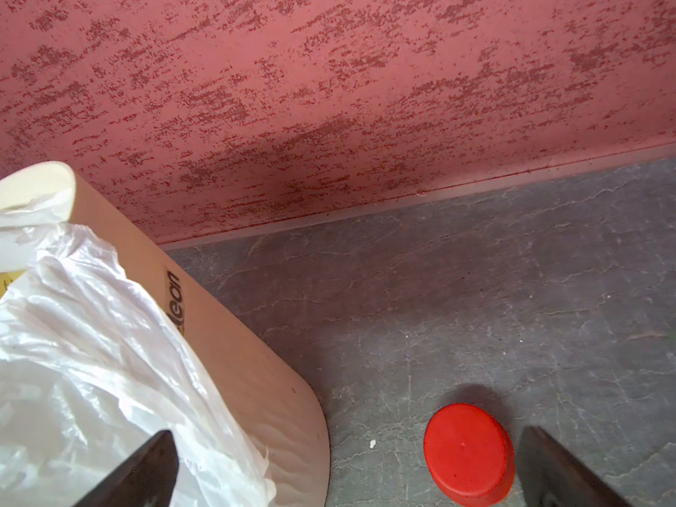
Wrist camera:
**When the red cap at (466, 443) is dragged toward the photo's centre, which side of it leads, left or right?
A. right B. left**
B

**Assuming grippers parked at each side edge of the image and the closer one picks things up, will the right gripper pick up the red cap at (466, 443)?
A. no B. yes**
B

